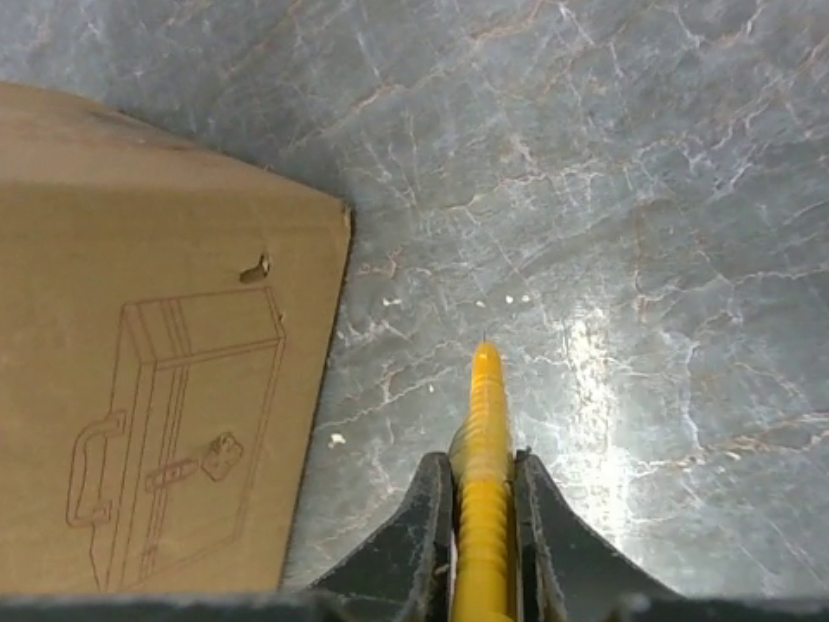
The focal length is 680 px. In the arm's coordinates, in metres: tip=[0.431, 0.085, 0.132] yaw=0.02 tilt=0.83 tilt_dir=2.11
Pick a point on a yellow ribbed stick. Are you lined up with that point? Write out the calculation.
Yellow ribbed stick: pixel (482, 458)
Spot straight below the gripper: (636, 384)
Offset right in the picture ~ 0.009 m (as if seen from straight overhead; perspective puts the point's pixel left of the landing spot)
Offset up in the picture ~ 0.009 m (as if seen from straight overhead; perspective puts the point's pixel below the landing spot)
Picture right, in the arm's axes = (cos(yaw), sin(yaw)) = (cos(0.02), sin(0.02)) = (1.000, 0.020)
Picture up, in the arm's axes = (-sin(yaw), cos(yaw)) = (-0.020, 1.000)
Move = offset right * picture right + offset up * picture up = 0.009 * (1.000, 0.020) + 0.009 * (-0.020, 1.000) = (0.009, 0.009) m
New position = tip + move = (0.431, 0.085) + (0.009, 0.009) = (0.440, 0.094) m
Distance to move = sqrt(0.009**2 + 0.009**2) = 0.013 m
Lined up (within 0.02 m)? 0.013 < 0.02, so yes
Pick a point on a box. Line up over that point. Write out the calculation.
Box: pixel (144, 282)
Spot straight below the gripper: (636, 384)
Offset right in the picture ~ -0.126 m
Offset up in the picture ~ 0.040 m
Picture right, in the arm's axes = (cos(yaw), sin(yaw)) = (cos(0.02), sin(0.02)) = (1.000, 0.020)
Picture up, in the arm's axes = (-sin(yaw), cos(yaw)) = (-0.020, 1.000)
Move = offset right * picture right + offset up * picture up = -0.126 * (1.000, 0.020) + 0.040 * (-0.020, 1.000) = (-0.127, 0.037) m
New position = tip + move = (0.431, 0.085) + (-0.127, 0.037) = (0.304, 0.122) m
Distance to move = sqrt((-0.127)**2 + 0.037**2) = 0.132 m
Already lined up (within 0.02 m)? 0.132 >= 0.02, so no
